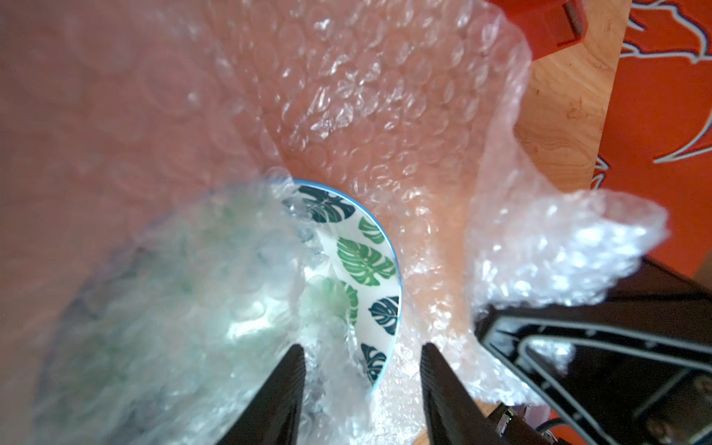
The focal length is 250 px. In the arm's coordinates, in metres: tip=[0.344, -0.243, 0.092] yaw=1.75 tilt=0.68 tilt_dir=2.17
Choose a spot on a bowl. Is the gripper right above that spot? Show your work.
Bowl: pixel (369, 262)
Spot straight below the gripper: (290, 288)
Error right in the image ≈ 0.045 m
Error up in the image ≈ 0.010 m
Image right, in the arm's axes = (cos(yaw), sin(yaw)) = (cos(1.75), sin(1.75)) = (-0.178, 0.984)
Image up, in the arm's axes = (-sin(yaw), cos(yaw)) = (-0.984, -0.178)
Move = error right × image right + error up × image up = 0.045 × (-0.178, 0.984) + 0.010 × (-0.984, -0.178) = (-0.018, 0.043) m
Target = tip + move = (0.344, -0.243) + (-0.018, 0.043) = (0.326, -0.200) m
Length of the move = √((-0.018)² + 0.043²) = 0.047 m
Lined up (within 0.02 m)? 0.047 ≥ 0.02, so no
